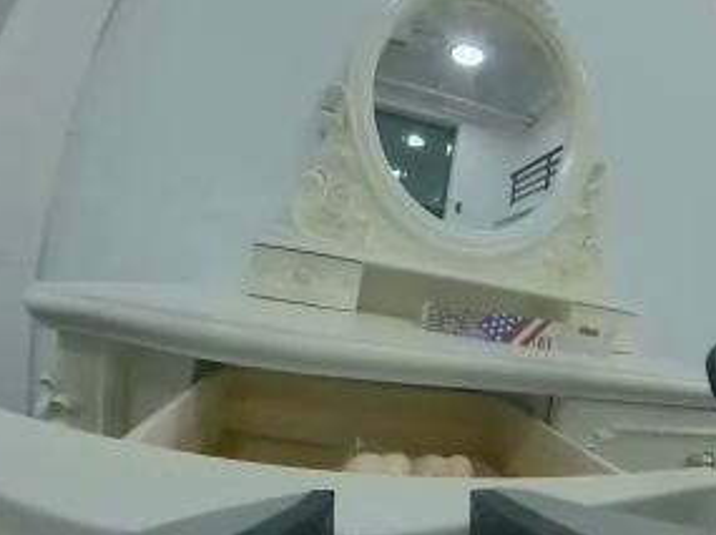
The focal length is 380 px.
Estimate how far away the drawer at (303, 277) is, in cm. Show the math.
Real span ≈ 16.4 cm
Edge pixels: (252, 269), (358, 287)
Apparent span = √((358 - 252)² + (287 - 269)²) = 108 px
Distance = focal length × real span / apparent span = 380 × 16.4 / 108 = 57.7 cm
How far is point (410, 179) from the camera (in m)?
0.736
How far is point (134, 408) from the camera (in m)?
0.291
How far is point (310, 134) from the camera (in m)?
0.678
